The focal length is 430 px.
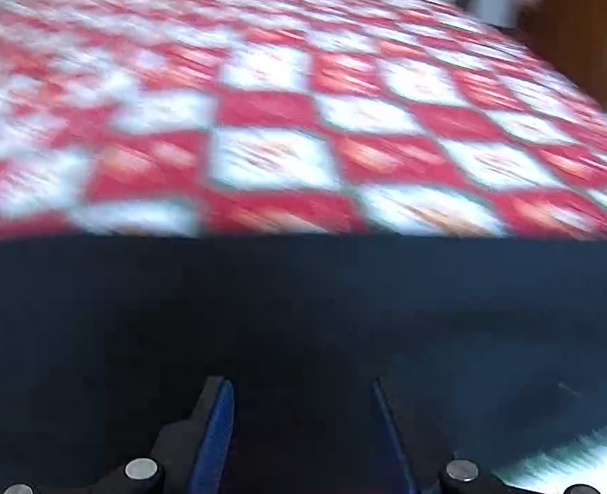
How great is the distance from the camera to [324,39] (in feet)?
1.943

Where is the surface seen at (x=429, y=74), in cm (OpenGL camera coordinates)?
(17.2, 23.8, -53.0)

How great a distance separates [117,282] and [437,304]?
16.6 centimetres

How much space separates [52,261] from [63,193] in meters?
0.092

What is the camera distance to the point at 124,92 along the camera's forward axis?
17.07 inches

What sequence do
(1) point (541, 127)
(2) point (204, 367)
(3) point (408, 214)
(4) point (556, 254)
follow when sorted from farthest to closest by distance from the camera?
(1) point (541, 127), (3) point (408, 214), (4) point (556, 254), (2) point (204, 367)

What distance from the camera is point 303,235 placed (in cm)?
23.9

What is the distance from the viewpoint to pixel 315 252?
0.744 ft

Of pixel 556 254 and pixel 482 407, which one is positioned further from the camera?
pixel 556 254

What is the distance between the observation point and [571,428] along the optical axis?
0.146 metres

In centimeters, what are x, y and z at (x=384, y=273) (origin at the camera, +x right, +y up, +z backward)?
(4.1, -1.3, -21.5)

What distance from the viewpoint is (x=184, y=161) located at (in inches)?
12.28

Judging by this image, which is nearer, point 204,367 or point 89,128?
point 204,367

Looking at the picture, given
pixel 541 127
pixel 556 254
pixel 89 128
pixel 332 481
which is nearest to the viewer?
pixel 332 481

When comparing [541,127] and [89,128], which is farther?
[541,127]

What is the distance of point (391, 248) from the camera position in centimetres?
22.9

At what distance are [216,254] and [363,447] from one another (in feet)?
0.412

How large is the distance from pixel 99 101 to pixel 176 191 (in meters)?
0.234

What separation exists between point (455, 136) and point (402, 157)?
0.086 m

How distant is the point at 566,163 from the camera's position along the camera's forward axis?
343mm

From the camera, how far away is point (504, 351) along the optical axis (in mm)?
179

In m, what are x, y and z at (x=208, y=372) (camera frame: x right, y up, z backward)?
(-0.042, -0.055, -0.177)

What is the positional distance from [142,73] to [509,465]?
0.535m
